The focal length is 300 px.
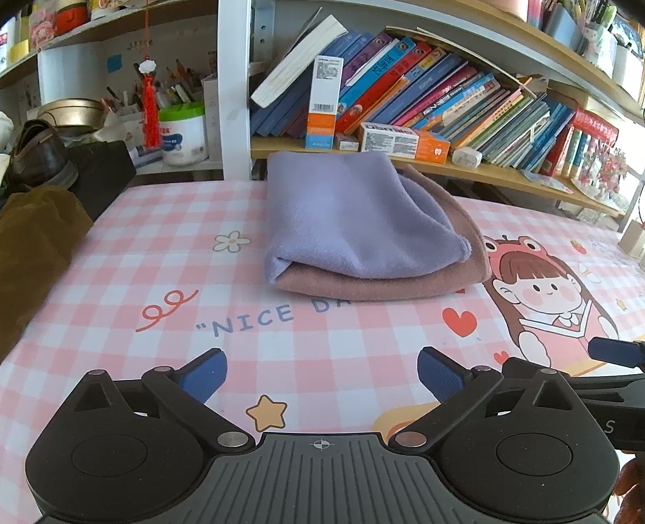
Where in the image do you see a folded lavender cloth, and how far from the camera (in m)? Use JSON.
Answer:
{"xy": [355, 217], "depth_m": 0.271}

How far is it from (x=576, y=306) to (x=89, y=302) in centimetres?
53.3

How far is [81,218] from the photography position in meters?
0.261

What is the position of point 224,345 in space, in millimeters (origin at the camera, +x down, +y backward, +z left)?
(61, -211, 73)

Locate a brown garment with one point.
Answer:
[33,241]

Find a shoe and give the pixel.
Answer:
(38, 156)

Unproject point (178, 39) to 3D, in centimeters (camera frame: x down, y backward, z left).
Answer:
(-51.0, -49.3, 32.4)

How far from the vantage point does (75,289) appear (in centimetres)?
23.4

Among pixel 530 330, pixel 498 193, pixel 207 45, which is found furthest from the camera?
pixel 498 193

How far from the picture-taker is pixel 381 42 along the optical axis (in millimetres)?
385

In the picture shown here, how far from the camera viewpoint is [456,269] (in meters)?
0.252

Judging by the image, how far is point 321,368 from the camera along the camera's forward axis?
203 mm

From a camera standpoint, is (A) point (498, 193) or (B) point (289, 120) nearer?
(B) point (289, 120)

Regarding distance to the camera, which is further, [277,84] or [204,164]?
[204,164]

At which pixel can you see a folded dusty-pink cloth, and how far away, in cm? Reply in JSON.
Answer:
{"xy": [387, 282], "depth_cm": 25.0}

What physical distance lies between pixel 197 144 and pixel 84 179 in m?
0.198

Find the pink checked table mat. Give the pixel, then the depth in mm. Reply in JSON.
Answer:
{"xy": [159, 257], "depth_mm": 283}

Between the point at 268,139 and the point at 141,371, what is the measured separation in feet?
1.324

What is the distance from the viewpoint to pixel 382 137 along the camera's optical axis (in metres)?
0.432

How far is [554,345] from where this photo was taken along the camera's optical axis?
0.226 meters

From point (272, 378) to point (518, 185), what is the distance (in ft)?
1.752

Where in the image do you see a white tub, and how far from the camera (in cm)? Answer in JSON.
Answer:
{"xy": [184, 135], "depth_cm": 43.2}

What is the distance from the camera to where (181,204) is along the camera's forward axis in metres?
0.369
